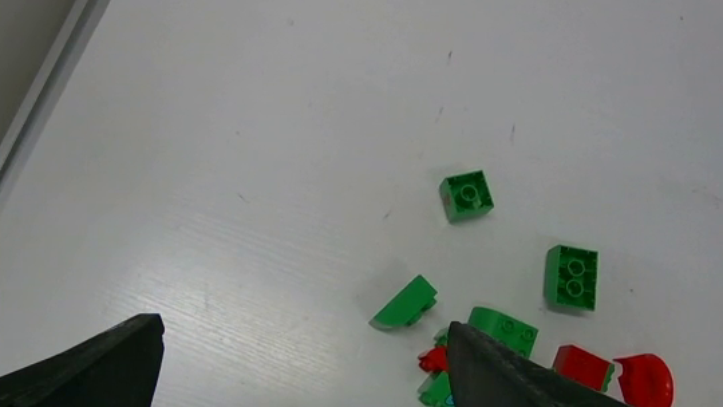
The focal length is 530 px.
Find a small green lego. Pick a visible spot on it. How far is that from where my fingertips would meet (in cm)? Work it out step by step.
Where the fingertips would meet: pixel (301, 331), depth ≈ 14.9 cm
Small green lego: pixel (514, 334), depth ≈ 38.8 cm
Ahead = object depth - fingertip depth = 38.8 - 14.9 = 23.9 cm
Right of the fingertips ≈ 14.8 cm
Down from the fingertips ≈ 2.9 cm
Total distance = √(ahead² + right² + down²) = √(23.9² + 14.8² + 2.9²) = 28.3 cm
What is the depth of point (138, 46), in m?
0.444
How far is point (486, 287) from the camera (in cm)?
41.4
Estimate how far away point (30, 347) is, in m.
0.387
